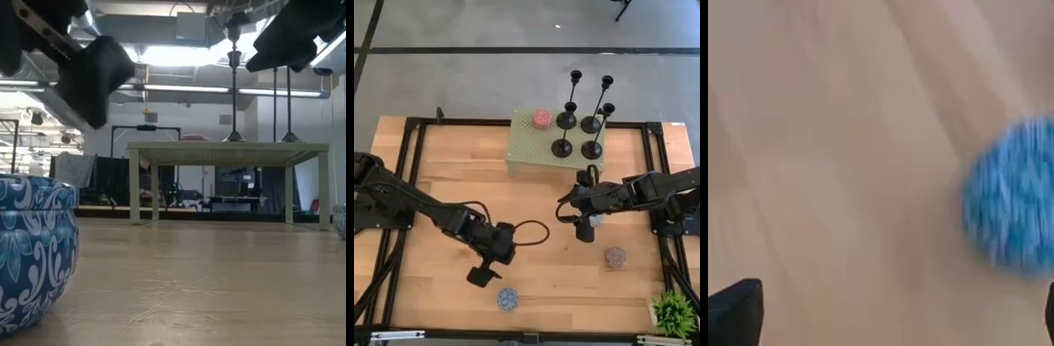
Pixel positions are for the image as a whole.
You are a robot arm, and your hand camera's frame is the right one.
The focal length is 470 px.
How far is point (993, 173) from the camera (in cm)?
18.5
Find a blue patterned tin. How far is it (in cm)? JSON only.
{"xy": [1045, 195], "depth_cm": 17.3}
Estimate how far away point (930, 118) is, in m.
0.220
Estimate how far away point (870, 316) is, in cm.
19.7
